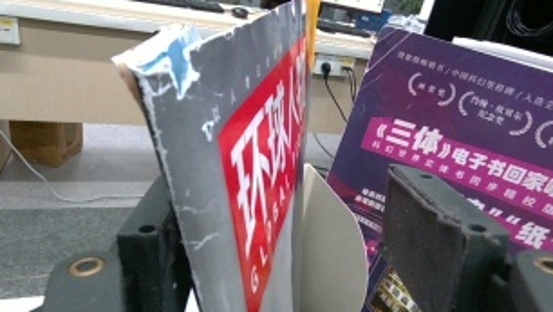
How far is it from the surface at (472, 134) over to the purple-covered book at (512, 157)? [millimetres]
25 millimetres
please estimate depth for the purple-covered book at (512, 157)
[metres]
0.214 metres
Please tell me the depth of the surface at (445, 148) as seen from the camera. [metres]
0.241 metres
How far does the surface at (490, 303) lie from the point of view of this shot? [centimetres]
7.3 centimetres
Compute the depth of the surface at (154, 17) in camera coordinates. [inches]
51.2 inches
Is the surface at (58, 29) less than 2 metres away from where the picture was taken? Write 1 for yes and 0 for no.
1
